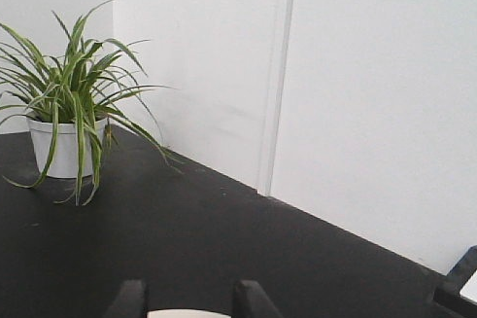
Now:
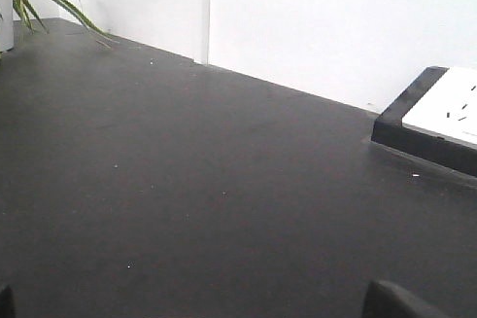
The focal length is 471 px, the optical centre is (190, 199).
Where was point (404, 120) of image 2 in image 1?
[461, 292]
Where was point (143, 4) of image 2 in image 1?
[207, 135]
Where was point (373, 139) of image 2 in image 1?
[435, 300]
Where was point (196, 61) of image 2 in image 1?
[260, 193]
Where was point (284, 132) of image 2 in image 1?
[365, 288]
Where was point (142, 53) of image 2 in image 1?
[209, 180]
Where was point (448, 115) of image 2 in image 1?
out of view
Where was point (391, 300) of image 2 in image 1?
on the gripper
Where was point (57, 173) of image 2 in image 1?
out of view
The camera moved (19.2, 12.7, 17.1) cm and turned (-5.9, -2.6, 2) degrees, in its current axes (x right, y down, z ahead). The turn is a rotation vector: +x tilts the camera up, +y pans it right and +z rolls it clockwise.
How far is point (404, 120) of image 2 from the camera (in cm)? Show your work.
In image 1: (461, 292)
Lens distortion: small
Corrected for the turn = (461, 292) rotated by (5.9, 2.6, -2) degrees = (488, 234)
Shift in y = 234 - 120 = 114 px
Pixels from centre = 234 - 199 = 35 px
Depth = (focal length * move down - pixels from centre * move ahead) / shift = (471 * 12.7 - 35 * 17.1) / 114 = (5981.7 - 598.5) / 114 = 5383.2 / 114 = 47.2 cm
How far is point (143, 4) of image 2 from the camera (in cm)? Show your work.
In image 1: (207, 135)
Lens distortion: small
Corrected for the turn = (207, 135) rotated by (5.9, 2.6, -2) degrees = (226, 84)
Shift in x = 226 - 143 = 83 px
Pixels from centre = 226 - 190 = 36 px
Depth = (focal length * move right - pixels from centre * move ahead) / shift = (471 * 19.2 - 36 * 17.1) / 83 = (9043.2 - 615.6) / 83 = 8427.6 / 83 = 101.5 cm
